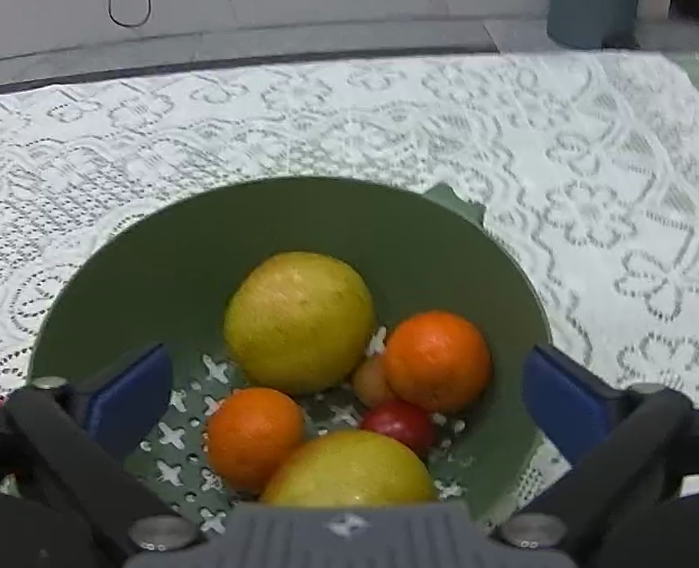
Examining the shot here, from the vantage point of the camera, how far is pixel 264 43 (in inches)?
63.72

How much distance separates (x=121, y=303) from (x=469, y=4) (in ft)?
5.39

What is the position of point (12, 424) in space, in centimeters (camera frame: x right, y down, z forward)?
(-4.9, 2.2, 8.3)

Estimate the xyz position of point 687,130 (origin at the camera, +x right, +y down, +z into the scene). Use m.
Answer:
(0.288, -0.123, 0.469)

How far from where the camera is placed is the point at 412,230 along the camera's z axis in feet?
0.95

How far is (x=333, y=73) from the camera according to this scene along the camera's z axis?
557 millimetres

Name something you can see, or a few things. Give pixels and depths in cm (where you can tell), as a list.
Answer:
- large yellow-green fruit [299,321]: 27.1 cm
- red fruit [398,424]
- green bowl [82,309]: 25.5 cm

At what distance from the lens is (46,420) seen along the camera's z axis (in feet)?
0.27

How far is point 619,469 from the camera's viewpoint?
0.07 meters

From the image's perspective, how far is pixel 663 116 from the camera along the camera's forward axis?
48.4cm

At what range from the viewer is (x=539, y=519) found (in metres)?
0.06

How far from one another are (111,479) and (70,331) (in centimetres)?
19.6

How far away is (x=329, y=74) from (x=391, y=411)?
1.234 feet

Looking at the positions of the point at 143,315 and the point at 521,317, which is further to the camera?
the point at 143,315

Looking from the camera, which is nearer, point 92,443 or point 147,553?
point 147,553

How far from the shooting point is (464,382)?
0.837 ft

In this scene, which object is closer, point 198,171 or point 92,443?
point 92,443

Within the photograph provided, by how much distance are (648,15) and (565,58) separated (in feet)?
4.67
